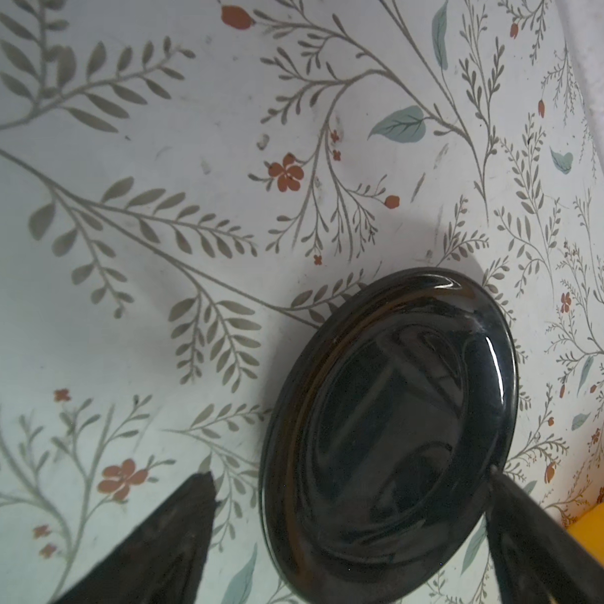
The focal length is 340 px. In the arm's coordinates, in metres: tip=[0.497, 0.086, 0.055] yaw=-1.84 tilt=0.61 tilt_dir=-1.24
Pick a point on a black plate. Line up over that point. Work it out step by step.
Black plate: pixel (391, 418)
Where the gripper would land: (299, 437)
Error right in the picture ≈ 0.052 m
Error up in the picture ≈ -0.012 m (measured parallel to the ground, though from here the point appears above the landing spot)
Picture right, in the arm's axes = (cos(yaw), sin(yaw)) = (cos(-1.84), sin(-1.84)) = (-0.266, -0.964)
Picture up, in the arm's axes = (-sin(yaw), cos(yaw)) = (0.964, -0.266)
Move = error right · picture right + error up · picture up = 0.052 · (-0.266, -0.964) + (-0.012) · (0.964, -0.266) = (-0.025, -0.047) m
Goal = tip + move = (0.497, 0.086) + (-0.025, -0.047) = (0.472, 0.039) m
Length of the move = √((-0.025)² + (-0.047)²) = 0.053 m
Lined up already (within 0.02 m)? 0.053 ≥ 0.02, so no
